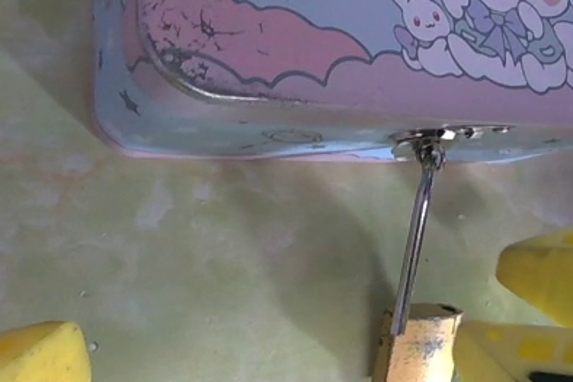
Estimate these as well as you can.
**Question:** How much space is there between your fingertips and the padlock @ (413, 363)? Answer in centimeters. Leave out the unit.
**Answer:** 10.1

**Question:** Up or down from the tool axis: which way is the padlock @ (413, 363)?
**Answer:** down

